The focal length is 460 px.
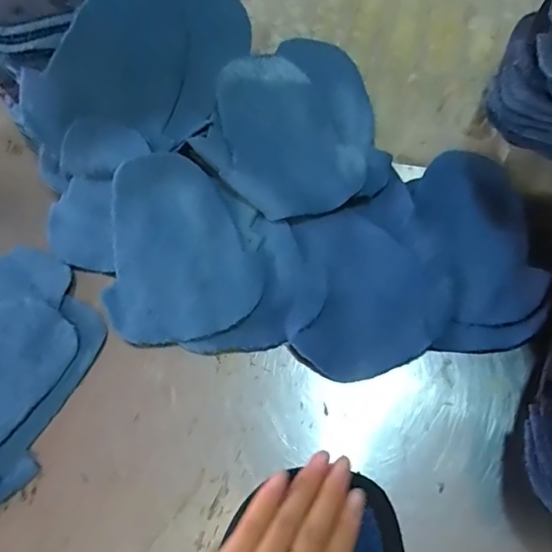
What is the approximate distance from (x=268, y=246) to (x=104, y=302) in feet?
0.434

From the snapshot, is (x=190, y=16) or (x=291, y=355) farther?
(x=190, y=16)

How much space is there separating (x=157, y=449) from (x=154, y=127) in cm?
25.7

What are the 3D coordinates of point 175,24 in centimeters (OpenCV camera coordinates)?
(-8.3, -20.6, 38.0)

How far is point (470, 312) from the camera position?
33.8 centimetres

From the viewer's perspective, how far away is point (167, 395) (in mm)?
321

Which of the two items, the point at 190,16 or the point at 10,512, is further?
the point at 190,16

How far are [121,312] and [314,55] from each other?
0.892 ft

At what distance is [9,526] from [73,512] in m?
0.039

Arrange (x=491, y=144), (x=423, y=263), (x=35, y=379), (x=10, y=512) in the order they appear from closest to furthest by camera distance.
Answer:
1. (x=10, y=512)
2. (x=35, y=379)
3. (x=423, y=263)
4. (x=491, y=144)

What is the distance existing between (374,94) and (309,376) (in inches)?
10.67

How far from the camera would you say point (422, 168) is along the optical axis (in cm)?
41.1

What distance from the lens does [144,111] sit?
389mm

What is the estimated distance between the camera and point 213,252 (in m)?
0.355

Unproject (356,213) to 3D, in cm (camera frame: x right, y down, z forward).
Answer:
(6.5, -5.1, 37.7)

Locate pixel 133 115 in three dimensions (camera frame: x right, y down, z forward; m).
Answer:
(-0.118, -0.133, 0.385)

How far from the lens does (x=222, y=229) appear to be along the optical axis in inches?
14.41

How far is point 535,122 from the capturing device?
0.338m

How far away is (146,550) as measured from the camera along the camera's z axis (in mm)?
278

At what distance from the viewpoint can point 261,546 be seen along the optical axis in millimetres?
259

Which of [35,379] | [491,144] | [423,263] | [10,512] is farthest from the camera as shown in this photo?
[491,144]

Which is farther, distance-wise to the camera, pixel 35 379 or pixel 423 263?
pixel 423 263

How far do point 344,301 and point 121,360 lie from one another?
0.167 metres
